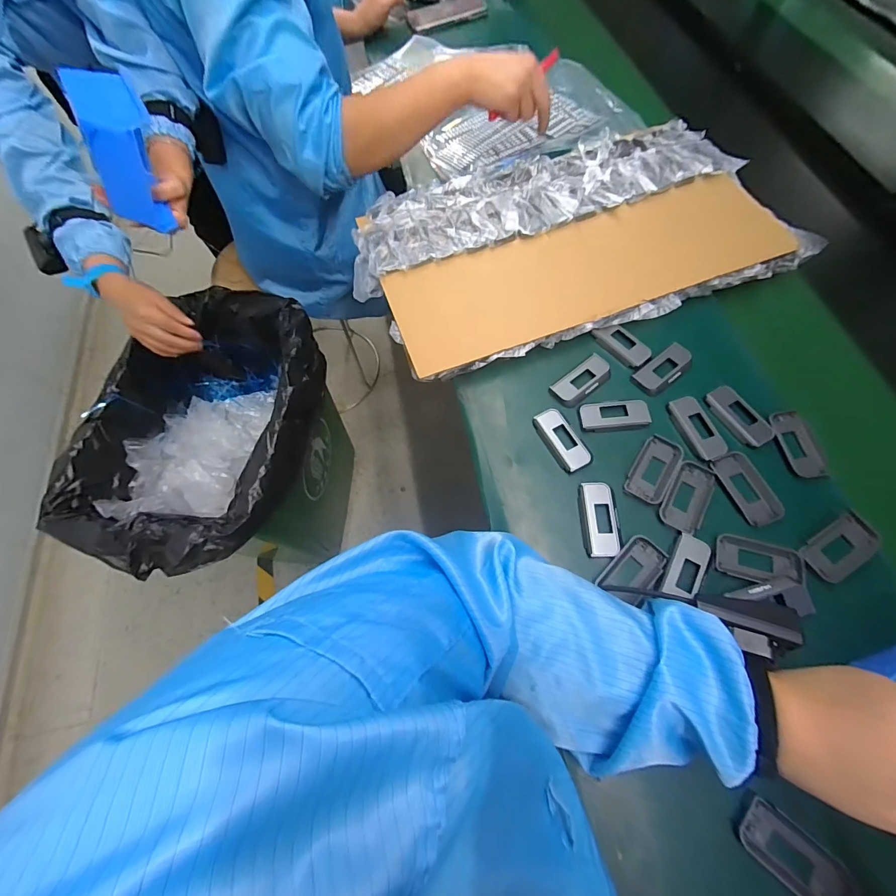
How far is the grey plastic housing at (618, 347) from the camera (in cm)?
48.3
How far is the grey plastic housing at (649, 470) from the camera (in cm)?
41.8
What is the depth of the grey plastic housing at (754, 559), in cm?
37.4
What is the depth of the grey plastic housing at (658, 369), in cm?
46.4
